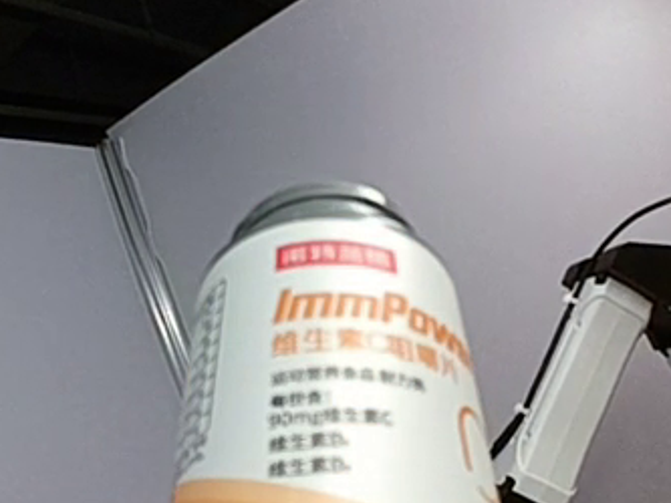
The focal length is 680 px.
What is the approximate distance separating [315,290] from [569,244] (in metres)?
0.76

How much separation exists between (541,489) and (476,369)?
1.385 feet

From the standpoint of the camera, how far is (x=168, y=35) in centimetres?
323.8

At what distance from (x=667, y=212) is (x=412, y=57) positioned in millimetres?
390

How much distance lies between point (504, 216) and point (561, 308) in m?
0.14

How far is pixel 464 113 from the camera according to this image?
85.6 centimetres

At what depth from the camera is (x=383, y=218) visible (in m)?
0.12

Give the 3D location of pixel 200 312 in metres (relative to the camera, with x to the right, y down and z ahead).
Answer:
(-0.024, 0.011, 0.119)

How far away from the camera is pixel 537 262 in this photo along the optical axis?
2.707 ft

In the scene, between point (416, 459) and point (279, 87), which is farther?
point (279, 87)

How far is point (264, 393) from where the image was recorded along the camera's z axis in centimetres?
9.3

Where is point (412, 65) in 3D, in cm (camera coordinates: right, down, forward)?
(10.3, -25.0, 88.5)

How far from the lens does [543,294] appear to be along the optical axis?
2.706 ft

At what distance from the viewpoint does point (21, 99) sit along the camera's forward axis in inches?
120.30

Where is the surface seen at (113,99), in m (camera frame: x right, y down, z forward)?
(-1.240, -0.851, 3.599)

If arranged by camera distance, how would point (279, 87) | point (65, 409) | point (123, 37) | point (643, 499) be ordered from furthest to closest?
point (123, 37)
point (279, 87)
point (65, 409)
point (643, 499)

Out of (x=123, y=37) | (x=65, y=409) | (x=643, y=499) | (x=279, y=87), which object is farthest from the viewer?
(x=123, y=37)

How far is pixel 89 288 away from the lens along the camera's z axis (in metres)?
1.01

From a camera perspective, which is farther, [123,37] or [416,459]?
[123,37]

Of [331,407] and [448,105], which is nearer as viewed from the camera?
[331,407]

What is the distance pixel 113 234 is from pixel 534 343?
2.286ft

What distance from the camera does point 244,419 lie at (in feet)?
0.30

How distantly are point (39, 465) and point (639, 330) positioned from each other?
0.73 meters
